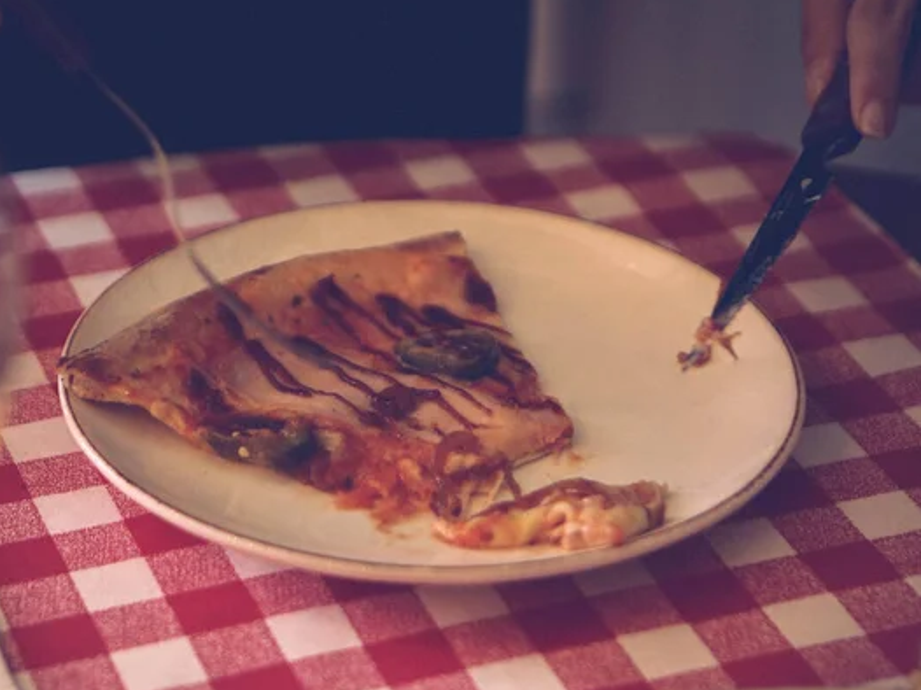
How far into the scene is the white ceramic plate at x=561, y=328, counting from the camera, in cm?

97.1 centimetres

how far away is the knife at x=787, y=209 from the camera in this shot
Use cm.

96.6 centimetres

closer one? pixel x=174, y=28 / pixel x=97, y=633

pixel x=97, y=633

